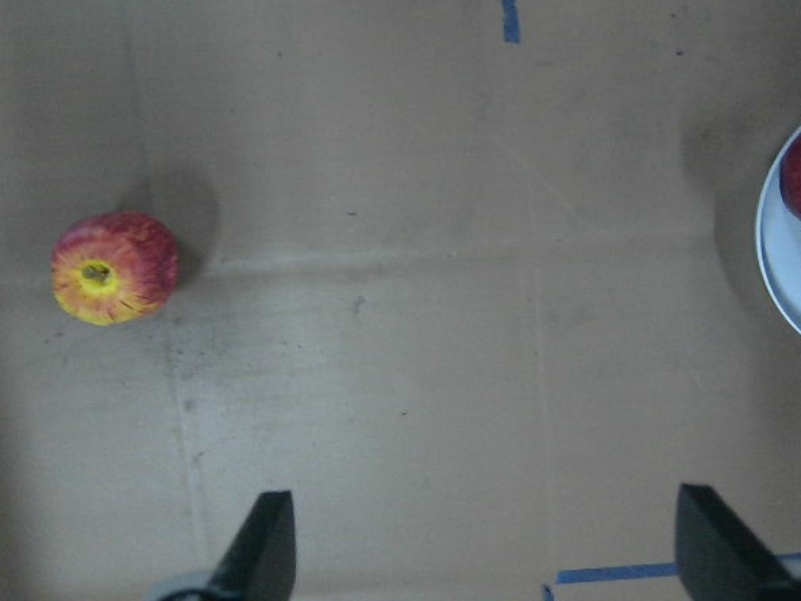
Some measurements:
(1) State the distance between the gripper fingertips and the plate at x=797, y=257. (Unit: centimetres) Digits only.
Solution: 35.6
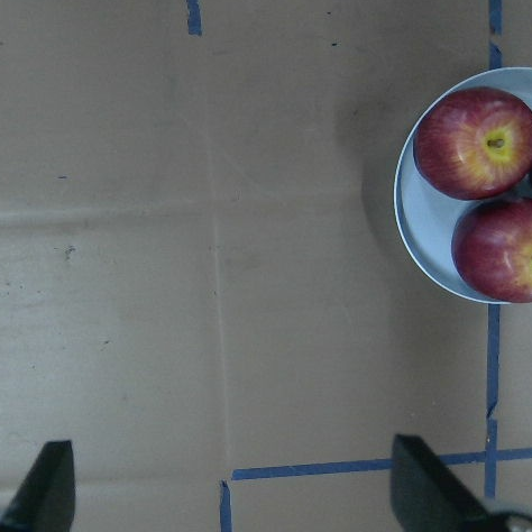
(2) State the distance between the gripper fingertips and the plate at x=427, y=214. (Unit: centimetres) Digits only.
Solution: 32.9
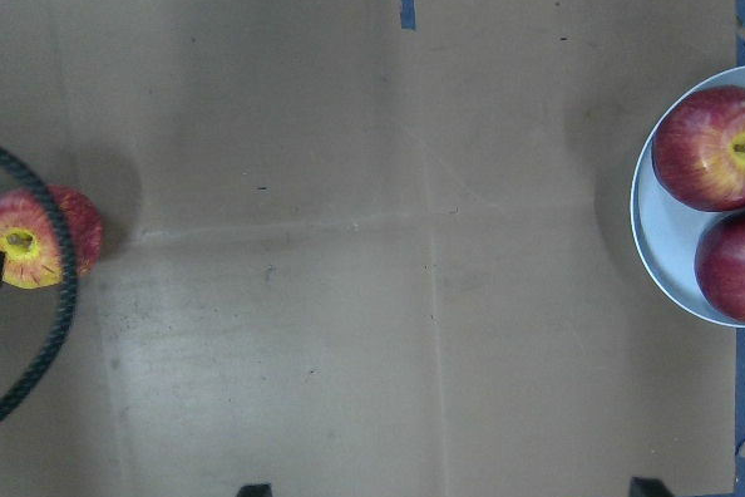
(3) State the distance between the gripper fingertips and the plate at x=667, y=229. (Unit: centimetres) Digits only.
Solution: 33.1
